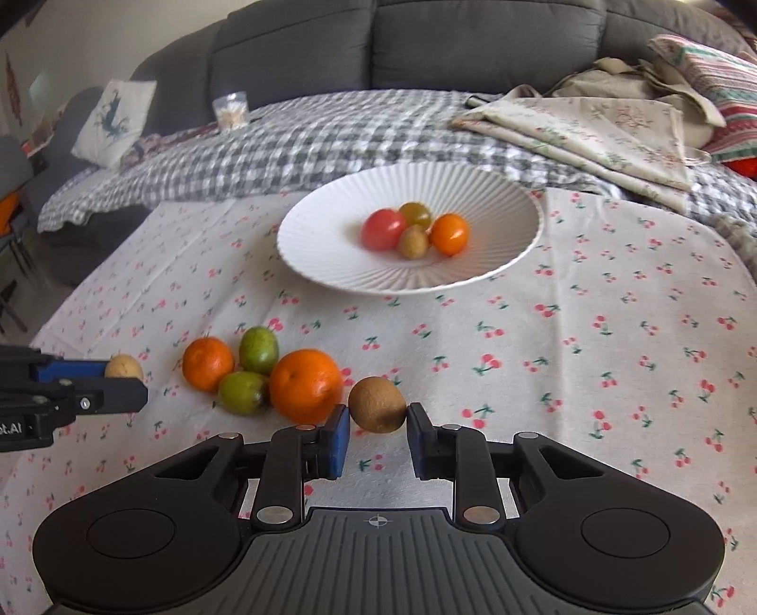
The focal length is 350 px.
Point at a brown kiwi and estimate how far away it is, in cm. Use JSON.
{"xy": [377, 404], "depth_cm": 13.7}
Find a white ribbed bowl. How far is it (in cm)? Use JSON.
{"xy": [319, 235], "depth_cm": 29.6}
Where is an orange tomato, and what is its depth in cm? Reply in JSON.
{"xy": [450, 231], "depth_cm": 26.0}
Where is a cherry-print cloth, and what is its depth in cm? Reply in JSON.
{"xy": [616, 342], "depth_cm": 19.8}
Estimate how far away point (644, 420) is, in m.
0.155
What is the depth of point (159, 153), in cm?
71.4
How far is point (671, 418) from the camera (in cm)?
14.8
